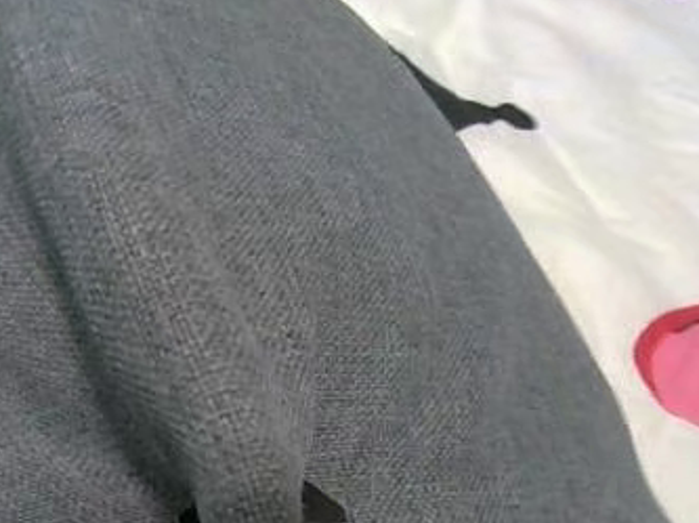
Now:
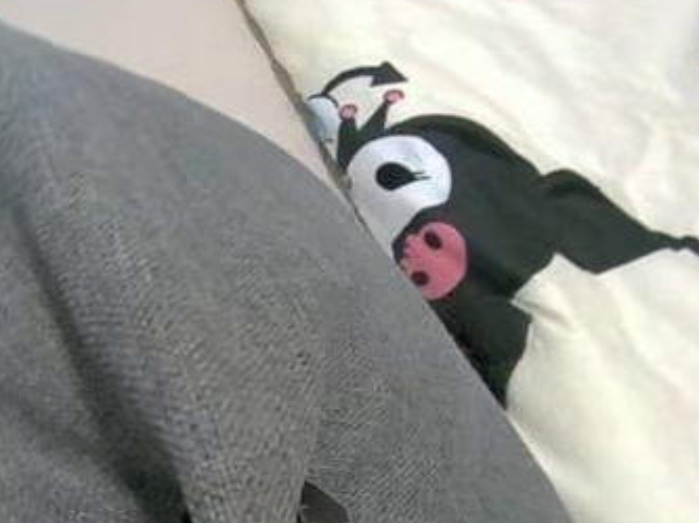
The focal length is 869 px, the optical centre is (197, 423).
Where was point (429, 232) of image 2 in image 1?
hidden
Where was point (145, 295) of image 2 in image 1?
moved
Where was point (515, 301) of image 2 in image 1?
hidden
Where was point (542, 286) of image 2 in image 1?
hidden
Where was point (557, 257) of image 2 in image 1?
hidden
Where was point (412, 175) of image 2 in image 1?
hidden
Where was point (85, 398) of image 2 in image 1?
moved
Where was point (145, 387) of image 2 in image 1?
moved
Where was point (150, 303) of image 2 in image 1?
moved
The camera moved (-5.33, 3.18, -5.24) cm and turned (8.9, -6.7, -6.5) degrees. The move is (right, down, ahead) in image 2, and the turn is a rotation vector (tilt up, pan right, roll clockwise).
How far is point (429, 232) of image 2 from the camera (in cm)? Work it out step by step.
Match in image 1: hidden, so can't triangulate
Depth ~ 43.9 cm
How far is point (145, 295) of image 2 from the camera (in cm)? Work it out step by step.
Match in image 1: it moved, so can't triangulate
Depth ~ 11.3 cm
